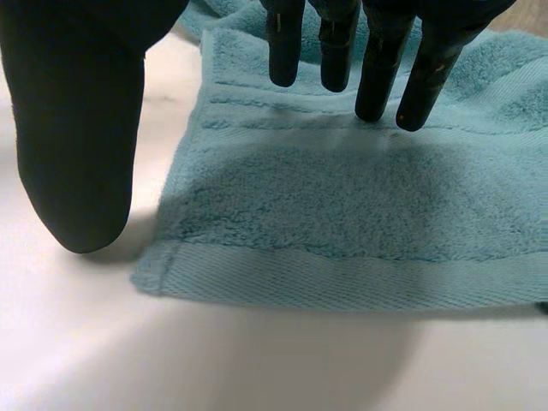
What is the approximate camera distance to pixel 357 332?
0.400ft

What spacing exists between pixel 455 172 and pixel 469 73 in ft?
0.251

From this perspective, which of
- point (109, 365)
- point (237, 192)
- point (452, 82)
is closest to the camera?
point (109, 365)

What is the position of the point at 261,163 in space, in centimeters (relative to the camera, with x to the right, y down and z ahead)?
(-0.5, -1.9, 16.2)

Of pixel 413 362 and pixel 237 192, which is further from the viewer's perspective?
pixel 237 192

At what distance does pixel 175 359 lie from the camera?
0.116 meters

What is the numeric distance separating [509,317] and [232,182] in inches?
4.85

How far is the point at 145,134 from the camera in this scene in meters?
0.181

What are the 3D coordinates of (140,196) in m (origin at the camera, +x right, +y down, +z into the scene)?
(-0.060, -0.003, 0.156)

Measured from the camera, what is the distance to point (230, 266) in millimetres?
133

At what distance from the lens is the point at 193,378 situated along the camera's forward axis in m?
0.113

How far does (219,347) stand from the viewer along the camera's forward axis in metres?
0.118

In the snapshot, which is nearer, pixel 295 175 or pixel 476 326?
pixel 476 326

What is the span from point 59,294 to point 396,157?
15.9 cm

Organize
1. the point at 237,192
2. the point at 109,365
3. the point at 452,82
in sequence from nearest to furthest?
the point at 109,365
the point at 237,192
the point at 452,82

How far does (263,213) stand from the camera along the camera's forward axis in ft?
0.480

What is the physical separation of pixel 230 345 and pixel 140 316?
35 mm

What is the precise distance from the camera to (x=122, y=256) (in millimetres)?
138

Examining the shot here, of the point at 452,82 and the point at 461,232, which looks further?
the point at 452,82

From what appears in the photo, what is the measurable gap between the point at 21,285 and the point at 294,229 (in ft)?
0.362

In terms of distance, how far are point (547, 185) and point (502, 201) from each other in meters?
0.025

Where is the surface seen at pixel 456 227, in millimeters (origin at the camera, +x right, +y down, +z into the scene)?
(80, 11, 144)

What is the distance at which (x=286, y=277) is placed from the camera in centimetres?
13.0
